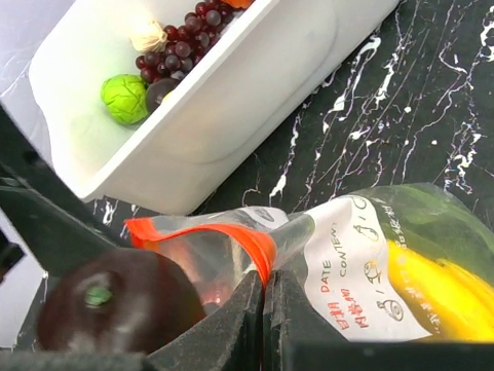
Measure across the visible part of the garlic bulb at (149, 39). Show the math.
True span ≈ 4.5 cm
Edge pixels: (136, 49), (163, 30)
Apparent span = √((163 - 136)² + (49 - 30)²) = 33 px
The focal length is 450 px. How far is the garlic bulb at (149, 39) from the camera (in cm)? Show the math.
Distance = focal length × true span / apparent span = 450 × 4.5 / 33 = 61.4 cm
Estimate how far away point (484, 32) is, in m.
0.420
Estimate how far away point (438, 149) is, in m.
0.407
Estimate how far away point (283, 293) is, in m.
0.121
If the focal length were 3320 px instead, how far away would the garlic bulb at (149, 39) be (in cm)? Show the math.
Distance = focal length × true span / apparent span = 3320 × 4.5 / 33 = 452.7 cm
